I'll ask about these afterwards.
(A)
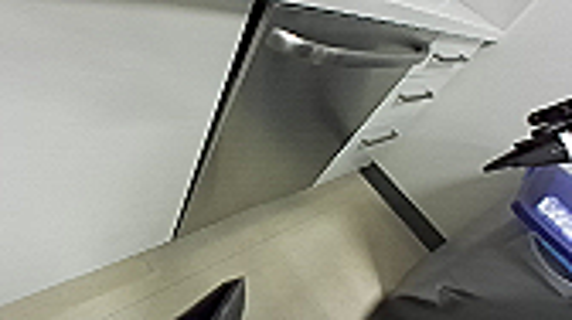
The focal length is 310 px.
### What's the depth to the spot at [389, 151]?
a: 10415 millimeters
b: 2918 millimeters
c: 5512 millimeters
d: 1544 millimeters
d

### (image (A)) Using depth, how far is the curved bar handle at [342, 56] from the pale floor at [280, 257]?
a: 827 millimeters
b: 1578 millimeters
a

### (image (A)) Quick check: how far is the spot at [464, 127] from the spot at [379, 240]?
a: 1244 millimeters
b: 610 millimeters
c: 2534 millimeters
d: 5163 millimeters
b

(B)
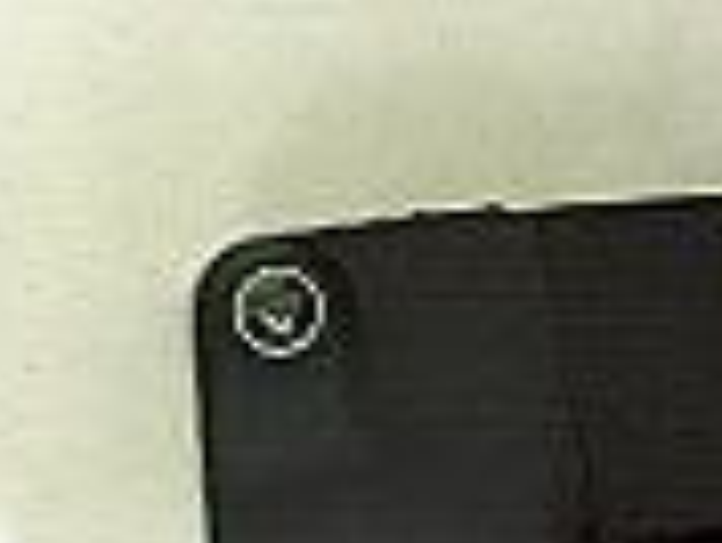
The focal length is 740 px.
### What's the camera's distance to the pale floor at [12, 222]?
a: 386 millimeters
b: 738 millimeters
b

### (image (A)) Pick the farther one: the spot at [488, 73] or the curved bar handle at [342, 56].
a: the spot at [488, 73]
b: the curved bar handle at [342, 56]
a

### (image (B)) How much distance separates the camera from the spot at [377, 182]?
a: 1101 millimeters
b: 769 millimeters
b

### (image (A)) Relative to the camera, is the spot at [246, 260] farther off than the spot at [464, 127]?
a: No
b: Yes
a

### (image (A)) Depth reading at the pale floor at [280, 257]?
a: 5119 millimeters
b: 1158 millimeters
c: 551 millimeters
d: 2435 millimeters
b

